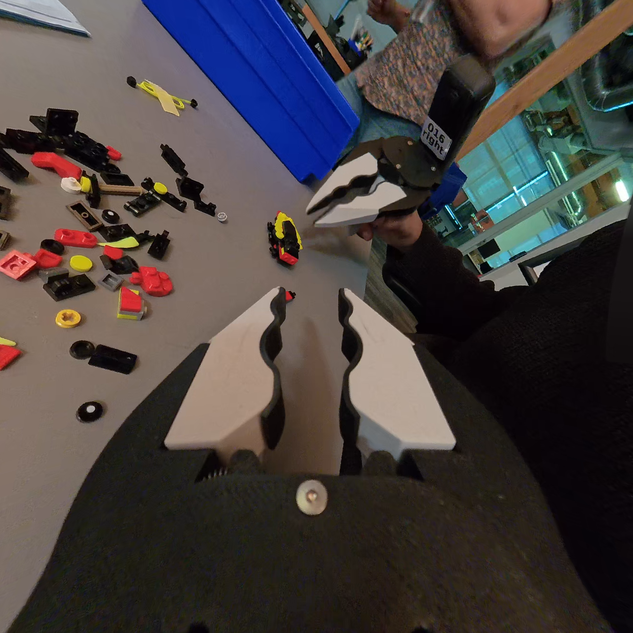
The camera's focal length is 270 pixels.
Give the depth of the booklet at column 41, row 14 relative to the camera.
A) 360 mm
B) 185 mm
B) 185 mm
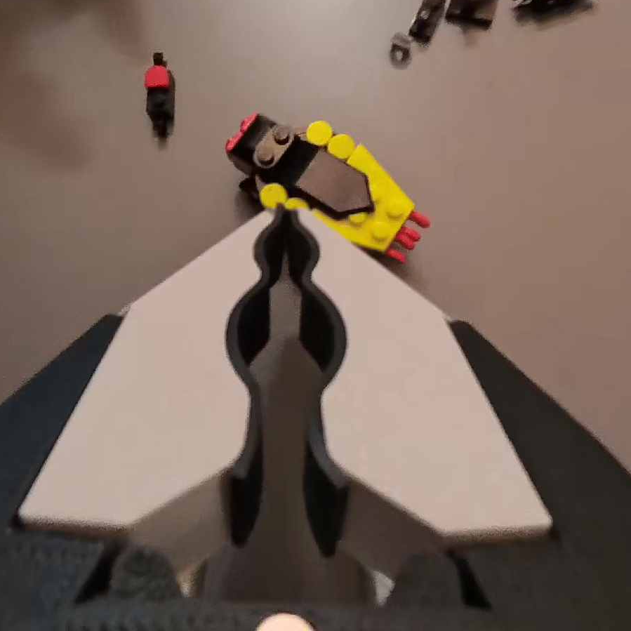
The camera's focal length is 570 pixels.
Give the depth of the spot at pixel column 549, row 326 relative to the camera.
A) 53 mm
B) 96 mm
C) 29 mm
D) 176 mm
D) 176 mm
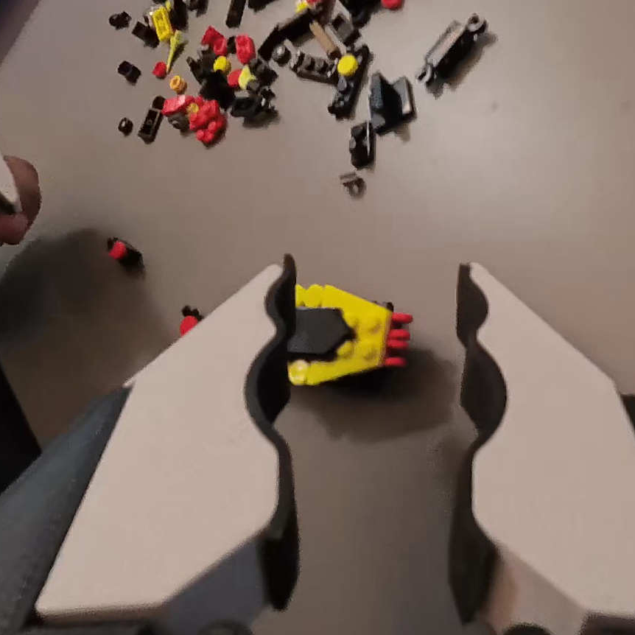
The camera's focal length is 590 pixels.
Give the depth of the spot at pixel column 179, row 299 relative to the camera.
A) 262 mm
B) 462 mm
A) 262 mm
